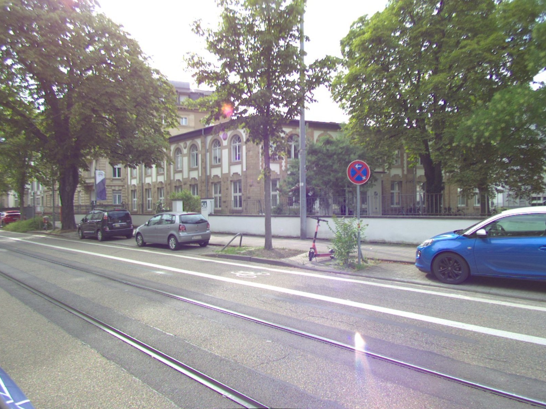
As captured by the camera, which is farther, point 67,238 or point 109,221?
point 67,238

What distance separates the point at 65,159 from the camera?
22298 millimetres

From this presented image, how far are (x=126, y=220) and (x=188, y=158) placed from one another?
45.0 ft

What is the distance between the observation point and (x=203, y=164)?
29073 millimetres

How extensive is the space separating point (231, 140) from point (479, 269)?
22.6 meters

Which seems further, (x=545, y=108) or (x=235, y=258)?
(x=545, y=108)

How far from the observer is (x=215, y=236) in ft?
57.7

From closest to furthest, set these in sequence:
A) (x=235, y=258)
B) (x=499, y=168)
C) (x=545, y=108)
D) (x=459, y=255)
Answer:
(x=459, y=255), (x=235, y=258), (x=545, y=108), (x=499, y=168)

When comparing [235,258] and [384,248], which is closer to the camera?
[235,258]

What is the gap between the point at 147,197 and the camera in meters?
35.9

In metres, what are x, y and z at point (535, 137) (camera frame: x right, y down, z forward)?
(11.10, -2.77, 14.66)

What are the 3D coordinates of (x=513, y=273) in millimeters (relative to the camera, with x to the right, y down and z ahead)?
(4246, 1181, 6131)

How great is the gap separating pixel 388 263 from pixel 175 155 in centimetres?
2699

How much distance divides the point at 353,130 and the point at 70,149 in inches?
712

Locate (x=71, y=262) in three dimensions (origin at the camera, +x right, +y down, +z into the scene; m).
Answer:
(-5.83, 1.65, 9.72)

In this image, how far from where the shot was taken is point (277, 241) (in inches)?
559

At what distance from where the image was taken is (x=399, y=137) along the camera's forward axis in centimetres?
2329

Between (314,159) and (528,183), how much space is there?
10.4m

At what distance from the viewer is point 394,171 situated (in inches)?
1190

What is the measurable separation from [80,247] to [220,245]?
6115mm

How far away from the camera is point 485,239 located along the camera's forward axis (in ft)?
21.1

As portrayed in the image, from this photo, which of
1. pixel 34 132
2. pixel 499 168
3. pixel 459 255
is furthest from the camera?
pixel 34 132

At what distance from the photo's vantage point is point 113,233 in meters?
17.0
